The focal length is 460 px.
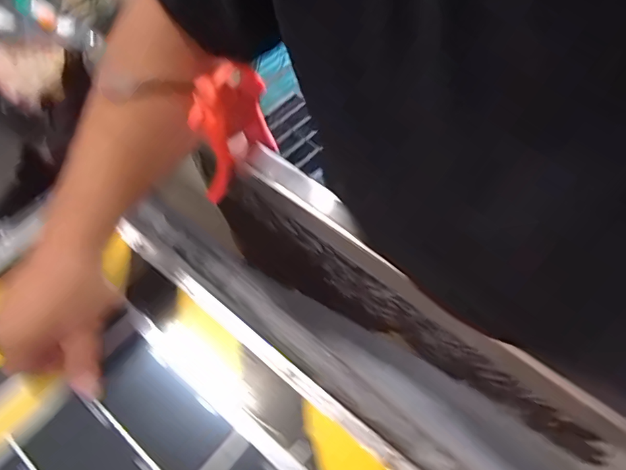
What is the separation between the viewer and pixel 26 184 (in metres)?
0.643

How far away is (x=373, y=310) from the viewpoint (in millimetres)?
491

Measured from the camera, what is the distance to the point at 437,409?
54.6cm

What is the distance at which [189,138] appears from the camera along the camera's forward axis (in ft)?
1.216

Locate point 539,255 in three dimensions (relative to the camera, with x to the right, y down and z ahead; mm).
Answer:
(150, 14, 303)

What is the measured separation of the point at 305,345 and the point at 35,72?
376mm

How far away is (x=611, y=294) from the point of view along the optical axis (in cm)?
27.0

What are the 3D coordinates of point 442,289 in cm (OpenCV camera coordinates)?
(9.4, 3.9, 33.2)

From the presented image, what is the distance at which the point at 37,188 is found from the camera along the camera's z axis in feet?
2.136

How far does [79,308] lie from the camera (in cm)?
34.2

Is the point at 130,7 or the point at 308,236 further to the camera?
the point at 308,236

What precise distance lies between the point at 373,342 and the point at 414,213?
301mm

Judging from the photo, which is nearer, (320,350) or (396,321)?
(320,350)

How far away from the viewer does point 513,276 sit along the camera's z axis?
0.311m

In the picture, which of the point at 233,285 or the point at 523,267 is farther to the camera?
the point at 233,285

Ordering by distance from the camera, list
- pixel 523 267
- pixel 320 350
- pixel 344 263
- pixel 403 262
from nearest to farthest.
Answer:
pixel 523 267 → pixel 403 262 → pixel 320 350 → pixel 344 263

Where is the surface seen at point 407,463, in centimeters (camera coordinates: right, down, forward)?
(7.0, 17.0, 34.1)

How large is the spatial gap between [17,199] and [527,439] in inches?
27.78

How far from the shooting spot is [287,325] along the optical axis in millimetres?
428

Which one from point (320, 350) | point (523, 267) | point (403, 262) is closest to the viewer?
point (523, 267)

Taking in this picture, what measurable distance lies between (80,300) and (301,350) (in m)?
0.186

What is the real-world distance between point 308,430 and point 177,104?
271mm
